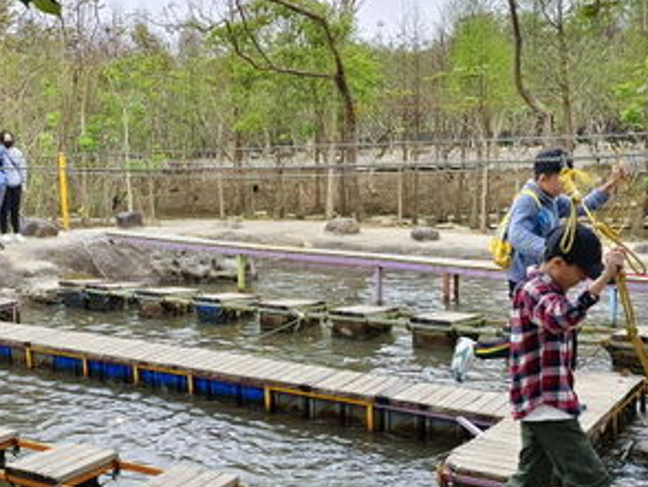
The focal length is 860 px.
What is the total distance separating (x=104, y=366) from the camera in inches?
390

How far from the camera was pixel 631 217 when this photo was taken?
20961 mm

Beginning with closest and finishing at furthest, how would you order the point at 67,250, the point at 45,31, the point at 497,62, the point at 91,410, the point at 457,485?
the point at 457,485 → the point at 91,410 → the point at 67,250 → the point at 45,31 → the point at 497,62

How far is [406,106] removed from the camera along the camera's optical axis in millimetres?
31109

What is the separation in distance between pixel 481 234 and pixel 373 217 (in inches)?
239

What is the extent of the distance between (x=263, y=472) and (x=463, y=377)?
127 inches

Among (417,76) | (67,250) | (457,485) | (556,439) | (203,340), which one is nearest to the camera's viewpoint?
(556,439)

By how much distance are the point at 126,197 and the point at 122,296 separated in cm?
968

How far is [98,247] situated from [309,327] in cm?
601

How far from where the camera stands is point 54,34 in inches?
794

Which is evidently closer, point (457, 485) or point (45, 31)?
point (457, 485)

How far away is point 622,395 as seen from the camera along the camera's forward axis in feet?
26.2

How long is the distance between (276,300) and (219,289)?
4009mm

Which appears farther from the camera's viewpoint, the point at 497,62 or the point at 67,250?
the point at 497,62

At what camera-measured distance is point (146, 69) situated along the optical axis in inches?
905

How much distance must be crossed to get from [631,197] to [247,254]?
34.9ft

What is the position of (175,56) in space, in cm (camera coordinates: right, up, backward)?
(-451, 563, -2603)

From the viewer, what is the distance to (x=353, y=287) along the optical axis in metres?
16.5

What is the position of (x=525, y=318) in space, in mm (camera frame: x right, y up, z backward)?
(927, -356, -4179)

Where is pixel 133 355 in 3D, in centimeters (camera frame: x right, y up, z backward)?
(-219, -129, -971)

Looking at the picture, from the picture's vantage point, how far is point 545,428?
164 inches

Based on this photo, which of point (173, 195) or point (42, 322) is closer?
point (42, 322)

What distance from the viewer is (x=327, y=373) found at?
8.75m
